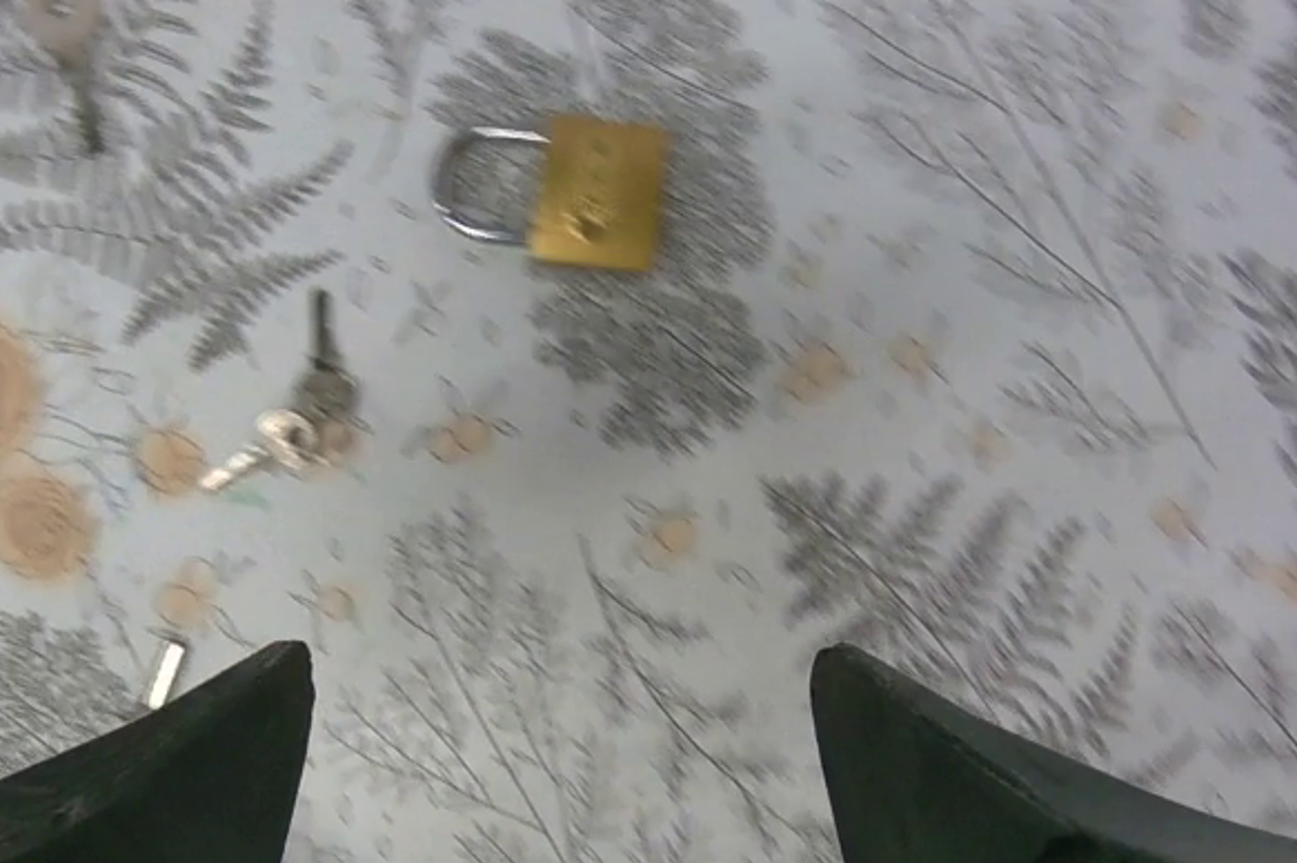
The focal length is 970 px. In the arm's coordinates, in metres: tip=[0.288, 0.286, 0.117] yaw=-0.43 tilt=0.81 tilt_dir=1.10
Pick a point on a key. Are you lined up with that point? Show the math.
Key: pixel (70, 45)
Going straight down, the gripper lands at: (552, 585)
Gap right in the image ≈ -0.123 m
Gap up in the image ≈ 0.142 m
Image right, in the arm's axes = (cos(yaw), sin(yaw)) = (cos(-0.43), sin(-0.43)) = (0.909, -0.417)
Image up, in the arm's axes = (-sin(yaw), cos(yaw)) = (0.417, 0.909)
Move = gap right × image right + gap up × image up = -0.123 × (0.909, -0.417) + 0.142 × (0.417, 0.909) = (-0.053, 0.180) m
Target = tip + move = (0.288, 0.286) + (-0.053, 0.180) = (0.235, 0.466) m
Length of the move = √((-0.053)² + 0.180²) = 0.188 m
Lined up (within 0.02 m)? 0.188 ≥ 0.02, so no
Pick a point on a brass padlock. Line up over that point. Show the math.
Brass padlock: pixel (601, 187)
Going straight down, the gripper lands at: (552, 585)
Gap right in the image ≈ 0.013 m
Gap up in the image ≈ 0.102 m
Image right, in the arm's axes = (cos(yaw), sin(yaw)) = (cos(-0.43), sin(-0.43)) = (0.909, -0.417)
Image up, in the arm's axes = (-sin(yaw), cos(yaw)) = (0.417, 0.909)
Move = gap right × image right + gap up × image up = 0.013 × (0.909, -0.417) + 0.102 × (0.417, 0.909) = (0.054, 0.087) m
Target = tip + move = (0.288, 0.286) + (0.054, 0.087) = (0.342, 0.373) m
Length of the move = √(0.054² + 0.087²) = 0.102 m
Lined up to begin with (within 0.02 m)? 0.102 ≥ 0.02, so no
